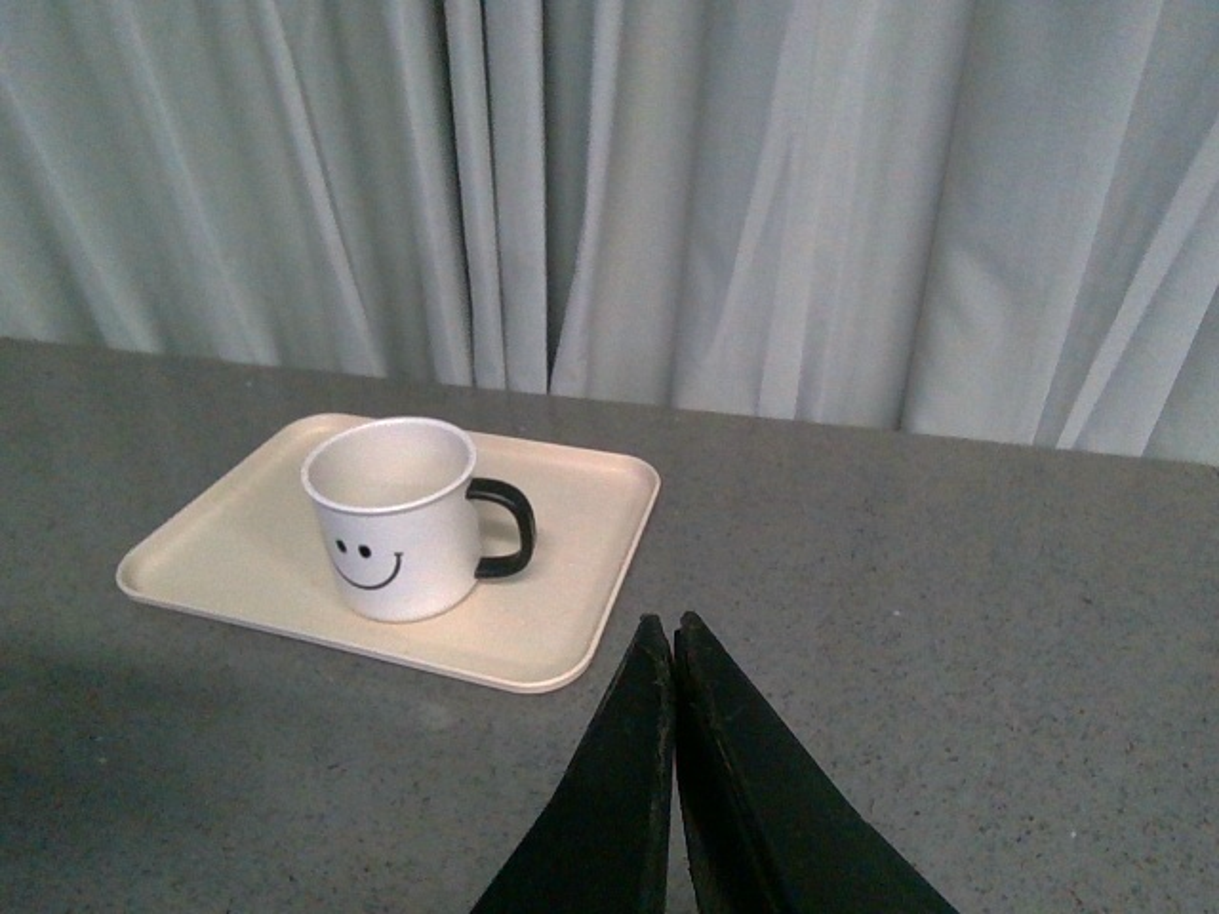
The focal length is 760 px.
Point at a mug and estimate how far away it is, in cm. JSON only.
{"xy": [391, 484], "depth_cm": 46.4}
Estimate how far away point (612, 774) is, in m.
0.07
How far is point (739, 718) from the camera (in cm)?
7.7
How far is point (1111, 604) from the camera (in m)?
0.45
